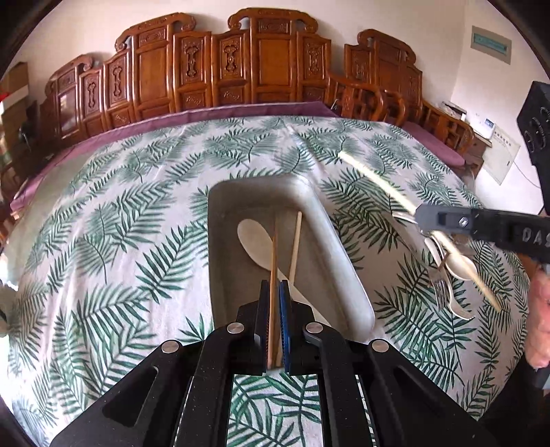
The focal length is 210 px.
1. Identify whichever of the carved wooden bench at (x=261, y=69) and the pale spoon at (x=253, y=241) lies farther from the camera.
the carved wooden bench
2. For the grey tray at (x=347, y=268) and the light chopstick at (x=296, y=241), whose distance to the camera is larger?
the light chopstick
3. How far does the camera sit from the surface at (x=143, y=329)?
0.171 metres
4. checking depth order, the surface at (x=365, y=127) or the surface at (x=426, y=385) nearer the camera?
the surface at (x=426, y=385)
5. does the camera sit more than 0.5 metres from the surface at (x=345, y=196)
no
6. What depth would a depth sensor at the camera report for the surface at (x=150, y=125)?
0.832 metres
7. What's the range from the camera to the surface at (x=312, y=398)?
0.142 metres
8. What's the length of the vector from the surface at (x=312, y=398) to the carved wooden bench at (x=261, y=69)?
1.324 metres
